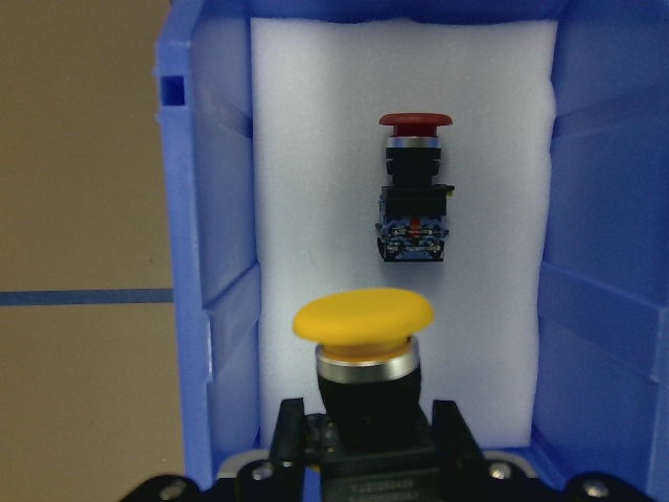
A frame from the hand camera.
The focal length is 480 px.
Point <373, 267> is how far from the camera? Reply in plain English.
Seen from the camera, point <373, 267> lies at a depth of 296mm.
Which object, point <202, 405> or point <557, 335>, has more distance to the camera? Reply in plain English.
Of point <202, 405> and point <557, 335>, the camera is farther from point <557, 335>.
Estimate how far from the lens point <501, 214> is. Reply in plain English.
The depth of point <501, 214> is 290mm.
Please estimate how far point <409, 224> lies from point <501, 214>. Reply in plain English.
Going straight from point <409, 224> to point <501, 214> covers 67mm.
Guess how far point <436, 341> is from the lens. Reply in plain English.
The distance from the camera to point <436, 341> is 302mm.
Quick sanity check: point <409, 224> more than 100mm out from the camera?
yes
